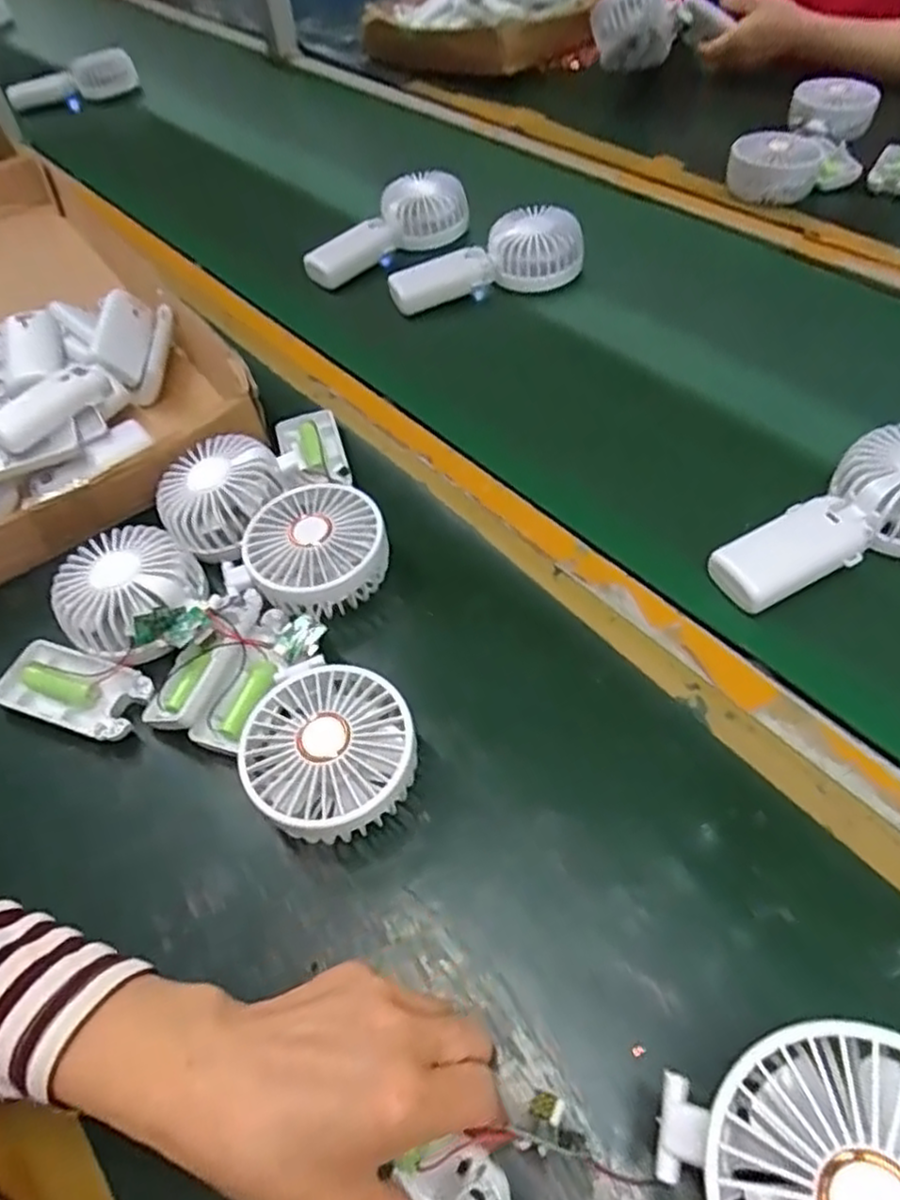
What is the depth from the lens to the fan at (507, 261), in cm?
65.8
